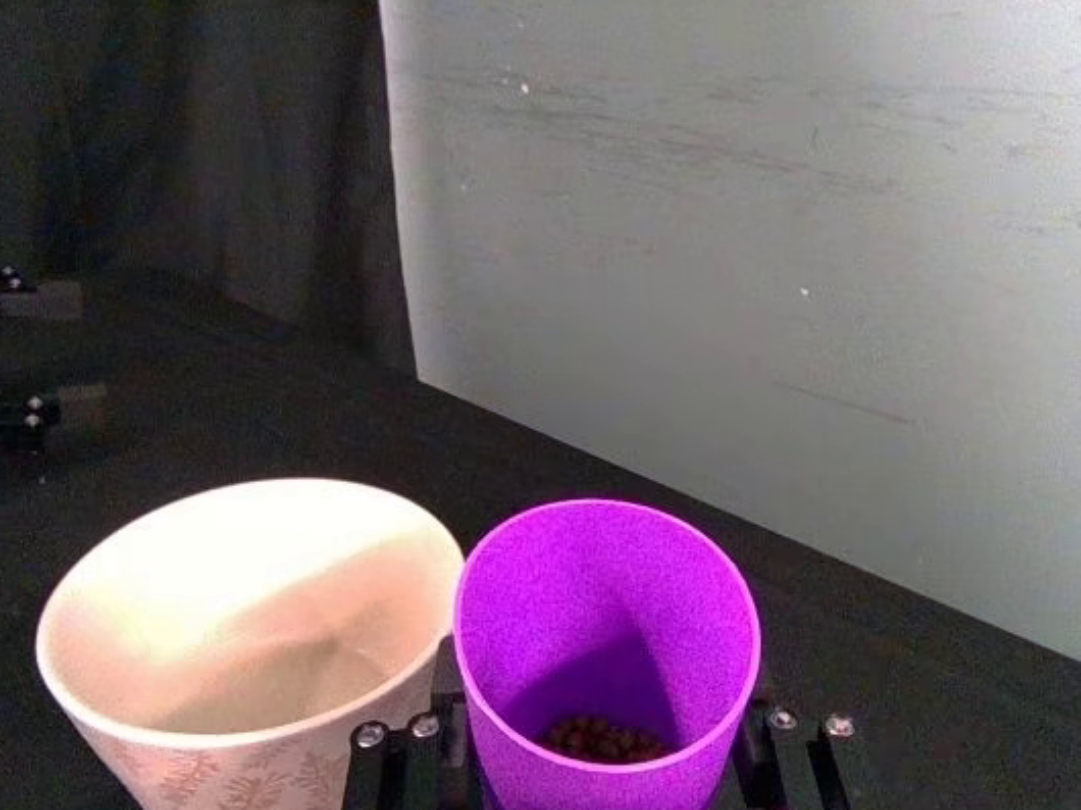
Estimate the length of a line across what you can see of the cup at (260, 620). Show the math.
Real span ~ 12.8 cm
Edge pixels: (134, 795), (359, 486)
Span in the image = sqrt((359 - 134)**2 + (795 - 486)**2) = 382 px
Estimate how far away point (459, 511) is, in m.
0.451
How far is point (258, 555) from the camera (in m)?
0.324
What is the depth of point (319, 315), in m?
0.936
